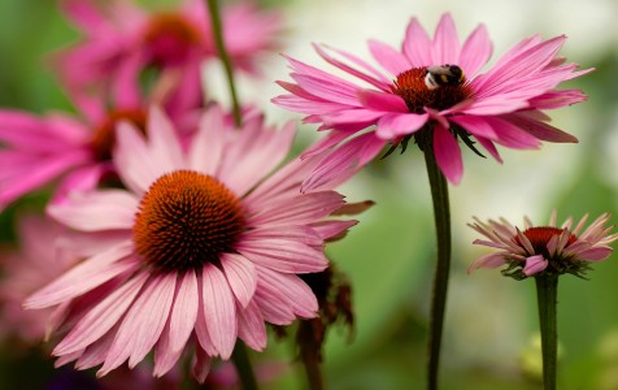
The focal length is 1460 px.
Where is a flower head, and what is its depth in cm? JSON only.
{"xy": [190, 247], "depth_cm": 43.3}
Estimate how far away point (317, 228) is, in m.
0.397
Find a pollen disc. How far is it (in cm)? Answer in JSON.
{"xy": [186, 221], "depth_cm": 44.1}
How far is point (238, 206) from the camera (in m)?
0.443
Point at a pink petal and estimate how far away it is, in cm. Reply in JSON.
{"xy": [85, 277], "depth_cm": 42.7}
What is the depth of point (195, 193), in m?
0.442
